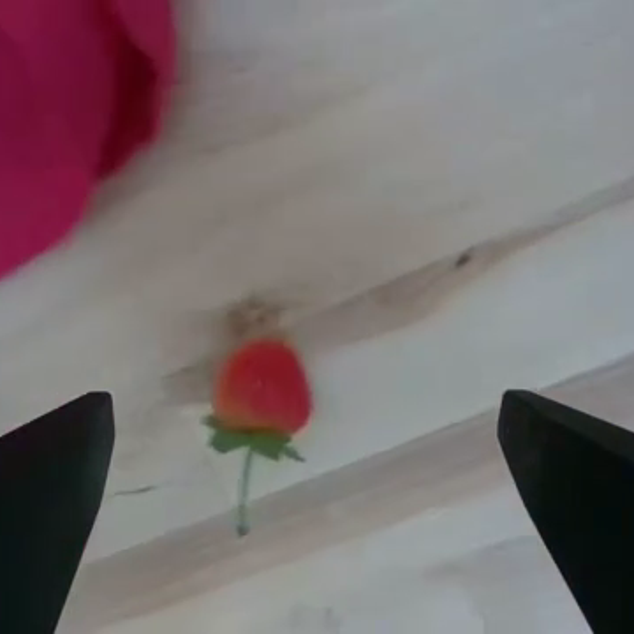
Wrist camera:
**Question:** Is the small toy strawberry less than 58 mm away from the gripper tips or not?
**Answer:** Yes

